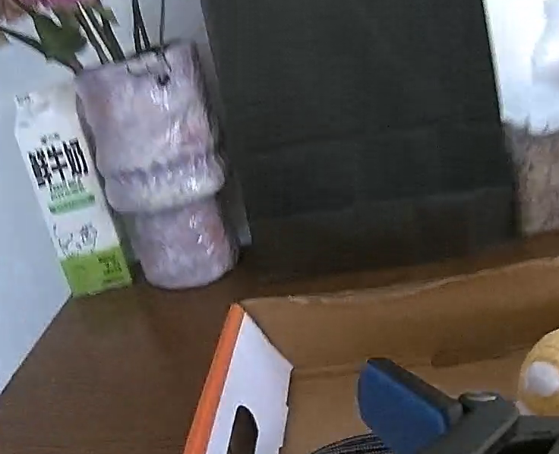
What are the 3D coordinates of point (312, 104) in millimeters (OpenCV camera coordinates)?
(32, -110, 506)

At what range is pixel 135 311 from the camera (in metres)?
0.563

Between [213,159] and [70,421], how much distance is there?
0.923 feet

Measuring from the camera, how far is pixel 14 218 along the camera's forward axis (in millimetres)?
700

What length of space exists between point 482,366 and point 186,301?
305 mm

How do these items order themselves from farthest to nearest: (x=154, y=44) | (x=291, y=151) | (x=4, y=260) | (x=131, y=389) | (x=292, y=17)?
1. (x=4, y=260)
2. (x=154, y=44)
3. (x=291, y=151)
4. (x=292, y=17)
5. (x=131, y=389)

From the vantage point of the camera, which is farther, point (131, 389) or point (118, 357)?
point (118, 357)

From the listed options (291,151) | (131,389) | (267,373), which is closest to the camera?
(267,373)

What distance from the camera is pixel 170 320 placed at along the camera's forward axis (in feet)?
1.756

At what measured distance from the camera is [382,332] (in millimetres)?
398

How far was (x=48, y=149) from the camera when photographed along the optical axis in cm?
55.1

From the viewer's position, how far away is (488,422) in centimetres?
9.0

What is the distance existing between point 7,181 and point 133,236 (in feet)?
0.710

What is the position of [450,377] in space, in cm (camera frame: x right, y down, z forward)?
(12.4, 10.5, 38.2)

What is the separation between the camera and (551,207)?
52.7 cm

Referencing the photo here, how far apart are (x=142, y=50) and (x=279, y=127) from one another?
0.475ft

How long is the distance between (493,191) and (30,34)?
19.04 inches

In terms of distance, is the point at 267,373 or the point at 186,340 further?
the point at 186,340

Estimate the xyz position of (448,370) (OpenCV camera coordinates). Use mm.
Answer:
(125, 102, 390)

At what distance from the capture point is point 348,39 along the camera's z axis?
0.482 meters

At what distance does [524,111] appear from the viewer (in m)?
0.500

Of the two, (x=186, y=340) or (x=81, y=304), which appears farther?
(x=81, y=304)

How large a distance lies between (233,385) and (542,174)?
367mm
